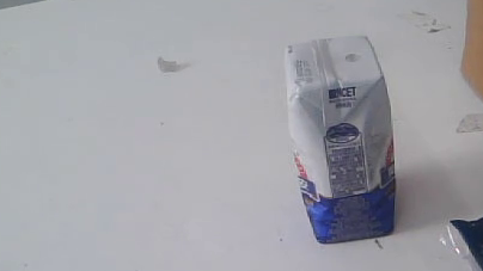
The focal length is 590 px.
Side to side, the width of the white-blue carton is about 5.0 cm.
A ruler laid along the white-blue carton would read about 10.8 cm.
